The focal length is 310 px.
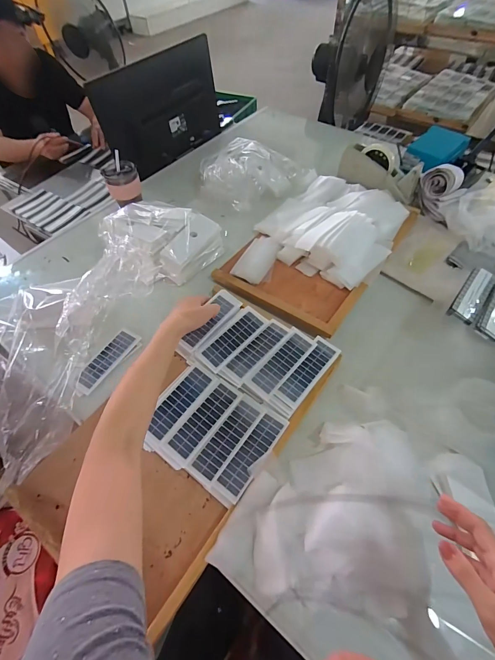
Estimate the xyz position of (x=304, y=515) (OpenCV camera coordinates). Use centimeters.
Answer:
(7.8, 25.3, 42.9)

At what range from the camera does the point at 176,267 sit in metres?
0.653

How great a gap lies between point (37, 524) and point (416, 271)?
0.829 metres

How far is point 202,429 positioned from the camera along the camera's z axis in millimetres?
497

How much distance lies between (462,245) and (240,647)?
3.206ft

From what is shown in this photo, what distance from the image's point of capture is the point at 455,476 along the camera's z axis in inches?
18.14

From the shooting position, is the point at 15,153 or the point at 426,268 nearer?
the point at 426,268

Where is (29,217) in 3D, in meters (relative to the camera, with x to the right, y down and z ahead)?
(-0.701, -0.362, 1.011)

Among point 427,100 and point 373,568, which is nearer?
point 373,568

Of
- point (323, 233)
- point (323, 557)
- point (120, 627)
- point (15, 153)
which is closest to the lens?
point (120, 627)

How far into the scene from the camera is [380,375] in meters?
0.581

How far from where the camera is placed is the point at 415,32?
1211 mm

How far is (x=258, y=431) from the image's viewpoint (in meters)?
0.499

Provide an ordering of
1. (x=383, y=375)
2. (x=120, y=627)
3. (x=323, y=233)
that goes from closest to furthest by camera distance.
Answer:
(x=120, y=627)
(x=383, y=375)
(x=323, y=233)

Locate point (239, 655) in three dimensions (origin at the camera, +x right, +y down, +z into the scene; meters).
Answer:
(-0.015, 0.616, 0.594)

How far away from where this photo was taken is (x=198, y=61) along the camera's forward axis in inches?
40.36

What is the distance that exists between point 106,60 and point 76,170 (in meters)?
1.055

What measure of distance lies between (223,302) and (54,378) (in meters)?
0.326

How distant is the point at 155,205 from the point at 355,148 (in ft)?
1.846

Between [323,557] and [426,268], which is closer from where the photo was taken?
[323,557]

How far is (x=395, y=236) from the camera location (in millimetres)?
737

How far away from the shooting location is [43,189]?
1.113 m

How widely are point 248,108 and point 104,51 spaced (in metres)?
0.836
